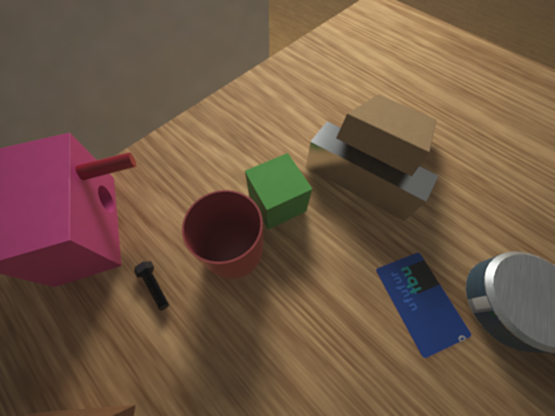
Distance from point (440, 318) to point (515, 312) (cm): 6
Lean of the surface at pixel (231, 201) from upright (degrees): 1
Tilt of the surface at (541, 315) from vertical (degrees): 90
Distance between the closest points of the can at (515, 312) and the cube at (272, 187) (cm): 17
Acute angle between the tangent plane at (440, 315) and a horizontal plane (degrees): 0
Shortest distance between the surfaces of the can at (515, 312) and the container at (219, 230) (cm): 20
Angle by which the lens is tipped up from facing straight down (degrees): 27
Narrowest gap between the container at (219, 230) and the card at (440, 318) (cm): 12
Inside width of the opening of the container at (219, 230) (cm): 6
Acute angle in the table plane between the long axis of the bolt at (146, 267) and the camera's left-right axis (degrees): 53
